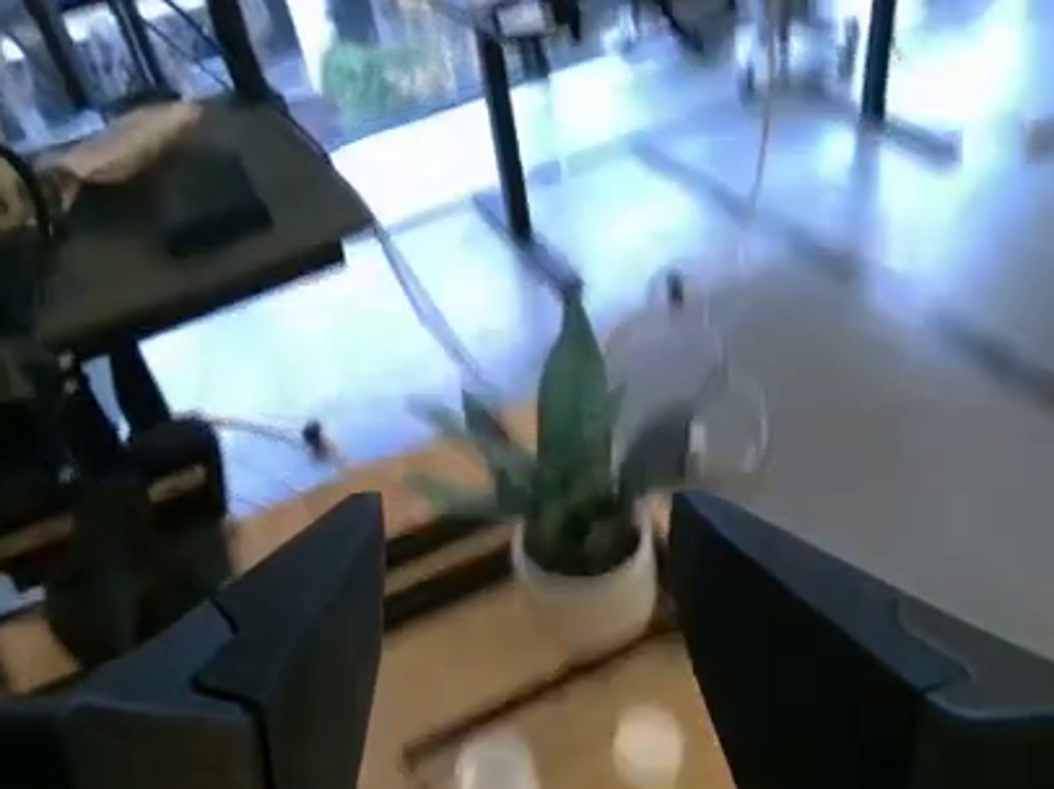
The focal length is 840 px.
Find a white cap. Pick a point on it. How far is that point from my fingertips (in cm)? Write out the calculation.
Where the fingertips would meet: at (541, 523), depth ~ 10.9 cm
White cap: at (647, 746), depth ~ 54.3 cm
Ahead = object depth - fingertip depth = 54.3 - 10.9 = 43.4 cm
Right of the fingertips ~ 11.1 cm
Down from the fingertips ~ 21.9 cm
Straight-line distance = sqrt(ahead**2 + right**2 + down**2) = sqrt(43.4**2 + 11.1**2 + 21.9**2) = 49.9 cm
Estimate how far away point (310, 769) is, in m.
0.070
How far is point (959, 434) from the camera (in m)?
1.839
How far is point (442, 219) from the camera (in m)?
3.148
